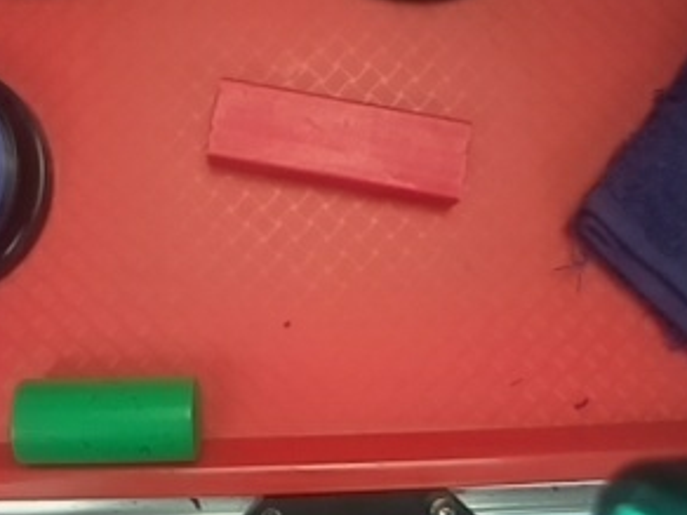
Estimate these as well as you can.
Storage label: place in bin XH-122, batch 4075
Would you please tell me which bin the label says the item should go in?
XH-122
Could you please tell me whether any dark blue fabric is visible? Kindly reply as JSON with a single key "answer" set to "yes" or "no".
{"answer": "yes"}
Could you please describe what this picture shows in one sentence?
A red block and a green cylinder lie on a red textured surface, with part of a dark blue cloth at the right and a round black-rimmed object at the left edge.
How far away does the spot at 243,5 sit from the point where this was shot?
~12 inches.
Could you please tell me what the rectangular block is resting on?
The red textured tray
So how far away from us is the spot at 490,483 in this picture?
~11 inches.
Straight-line distance, the green cylinder at 102,419 to the red tray at 297,316?
~3 inches.
What's the depth to the red block at 342,142?
~11 inches.
